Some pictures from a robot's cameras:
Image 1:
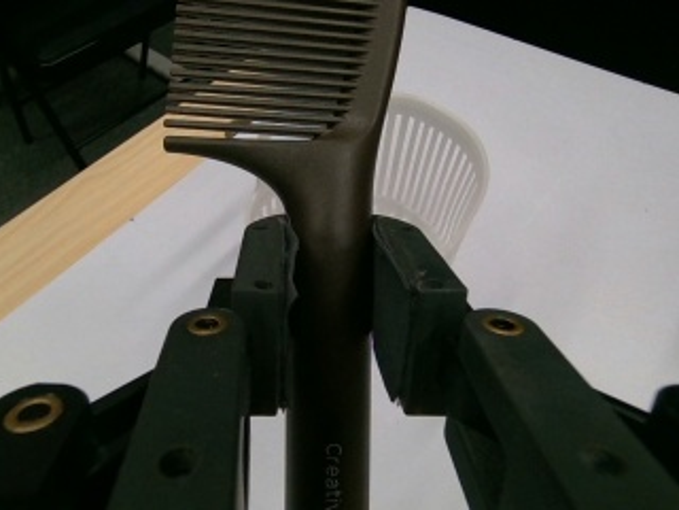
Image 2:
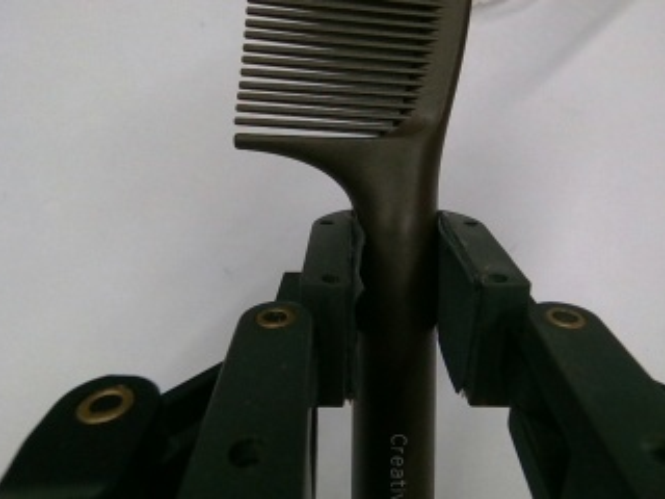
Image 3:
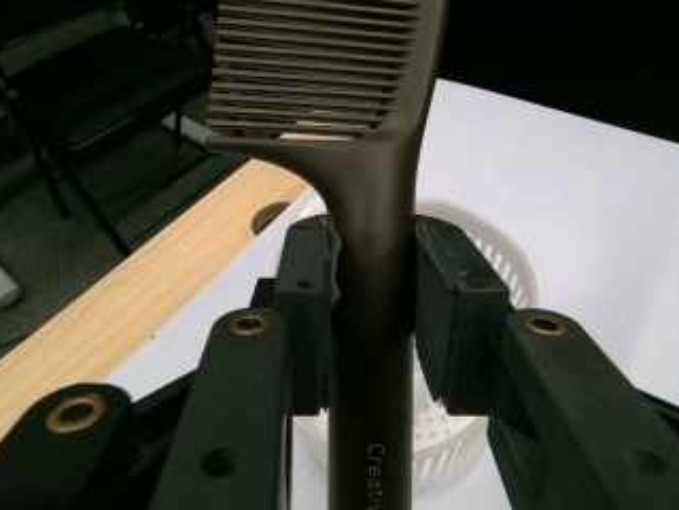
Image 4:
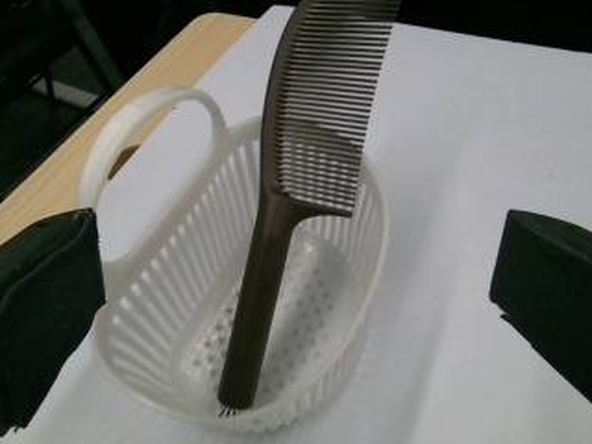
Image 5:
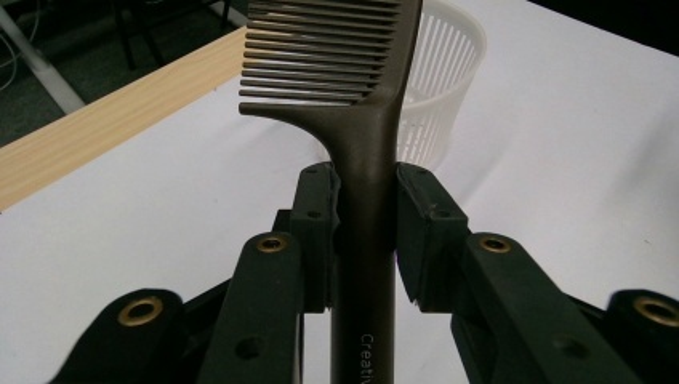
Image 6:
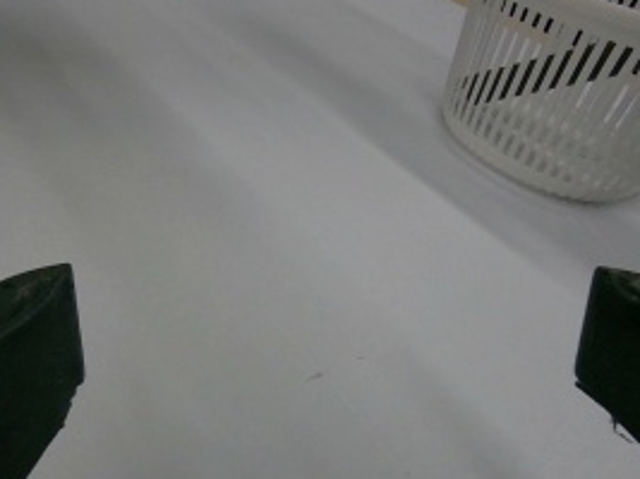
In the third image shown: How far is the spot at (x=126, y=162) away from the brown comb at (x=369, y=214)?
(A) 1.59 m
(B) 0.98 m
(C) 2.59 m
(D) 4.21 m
(A)
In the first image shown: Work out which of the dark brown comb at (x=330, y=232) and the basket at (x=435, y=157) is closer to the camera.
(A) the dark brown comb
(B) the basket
(A)
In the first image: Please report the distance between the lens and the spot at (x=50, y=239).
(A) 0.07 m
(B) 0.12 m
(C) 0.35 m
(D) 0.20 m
(C)
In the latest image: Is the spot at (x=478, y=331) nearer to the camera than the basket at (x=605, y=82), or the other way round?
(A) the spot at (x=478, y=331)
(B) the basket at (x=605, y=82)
(A)
